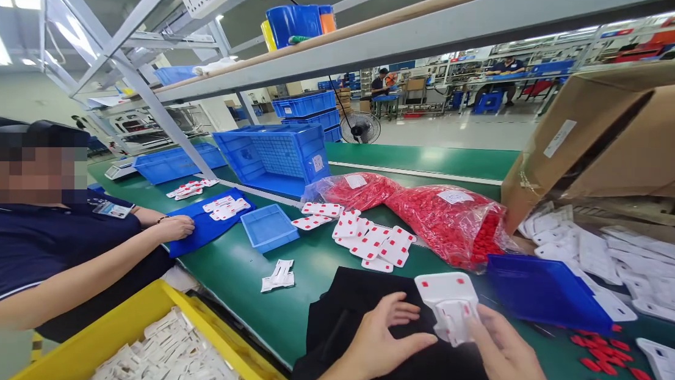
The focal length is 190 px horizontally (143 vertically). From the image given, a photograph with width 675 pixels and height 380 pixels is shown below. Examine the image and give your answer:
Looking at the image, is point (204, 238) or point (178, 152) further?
point (178, 152)

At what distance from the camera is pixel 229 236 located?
2.086 ft

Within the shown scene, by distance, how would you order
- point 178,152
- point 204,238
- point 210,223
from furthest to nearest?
point 178,152 → point 210,223 → point 204,238

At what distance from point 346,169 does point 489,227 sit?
0.773 metres

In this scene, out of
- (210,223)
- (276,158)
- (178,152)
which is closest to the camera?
(210,223)

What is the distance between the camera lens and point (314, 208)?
0.654 meters

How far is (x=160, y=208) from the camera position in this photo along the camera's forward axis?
831mm

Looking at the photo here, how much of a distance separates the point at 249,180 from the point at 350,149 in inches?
35.31

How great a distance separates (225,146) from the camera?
0.833 metres

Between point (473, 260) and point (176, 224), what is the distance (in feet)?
2.612

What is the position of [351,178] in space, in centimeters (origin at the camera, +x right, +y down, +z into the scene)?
(4.8, -5.2, 68.8)

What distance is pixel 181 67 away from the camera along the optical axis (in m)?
0.632

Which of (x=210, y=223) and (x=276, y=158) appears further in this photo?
(x=276, y=158)

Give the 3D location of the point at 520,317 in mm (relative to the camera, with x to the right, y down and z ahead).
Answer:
(305, 284, 338)

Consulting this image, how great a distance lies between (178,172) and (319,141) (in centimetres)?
111.9

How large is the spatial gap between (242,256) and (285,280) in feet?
0.641

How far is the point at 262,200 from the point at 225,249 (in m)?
0.306

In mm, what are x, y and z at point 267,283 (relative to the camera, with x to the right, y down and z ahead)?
(-171, 300, 441)

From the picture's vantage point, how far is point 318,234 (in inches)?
23.25

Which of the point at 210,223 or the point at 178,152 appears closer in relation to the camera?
the point at 210,223

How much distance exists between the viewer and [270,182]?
98.3cm

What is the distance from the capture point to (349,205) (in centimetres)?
69.0

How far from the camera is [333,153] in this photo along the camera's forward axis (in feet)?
4.849
